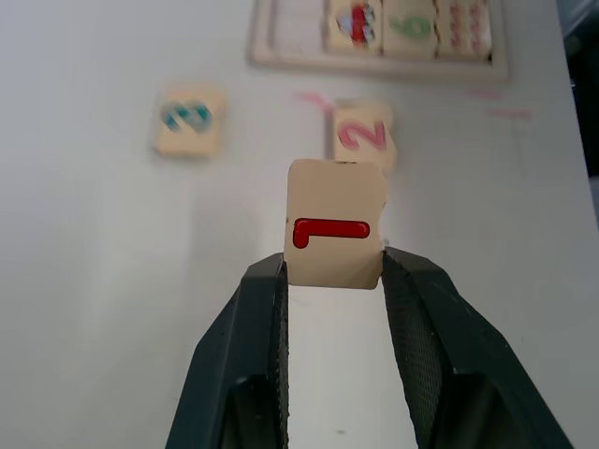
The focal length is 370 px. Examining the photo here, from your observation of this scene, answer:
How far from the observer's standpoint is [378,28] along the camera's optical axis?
18.7 cm

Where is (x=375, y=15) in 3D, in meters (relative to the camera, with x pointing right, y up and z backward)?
(0.039, 0.108, -0.189)

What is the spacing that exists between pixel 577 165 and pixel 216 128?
17.2cm

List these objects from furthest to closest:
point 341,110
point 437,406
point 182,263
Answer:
point 341,110 > point 182,263 > point 437,406

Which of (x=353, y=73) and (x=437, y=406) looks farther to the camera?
(x=353, y=73)

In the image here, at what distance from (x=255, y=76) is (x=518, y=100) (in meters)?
0.132

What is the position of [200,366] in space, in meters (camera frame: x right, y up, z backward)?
(-0.017, -0.025, -0.063)

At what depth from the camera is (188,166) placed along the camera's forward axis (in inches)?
6.46

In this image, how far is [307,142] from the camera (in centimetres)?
17.0

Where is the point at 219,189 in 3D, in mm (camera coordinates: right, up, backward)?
(-35, 15, -162)

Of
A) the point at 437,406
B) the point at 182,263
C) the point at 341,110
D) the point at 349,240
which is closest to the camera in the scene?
the point at 437,406

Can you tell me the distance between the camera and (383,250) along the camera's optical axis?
98 millimetres

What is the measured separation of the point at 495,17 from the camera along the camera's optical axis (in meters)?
0.194

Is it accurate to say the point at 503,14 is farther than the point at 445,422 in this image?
Yes

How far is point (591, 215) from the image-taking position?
16.7 centimetres

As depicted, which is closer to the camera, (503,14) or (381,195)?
(381,195)

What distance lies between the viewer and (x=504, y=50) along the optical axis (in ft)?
0.621

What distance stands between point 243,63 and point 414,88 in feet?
0.280

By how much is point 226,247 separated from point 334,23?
0.418 ft

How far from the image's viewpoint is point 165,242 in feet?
0.504

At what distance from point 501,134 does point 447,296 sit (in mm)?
138

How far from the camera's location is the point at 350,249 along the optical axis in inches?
3.84
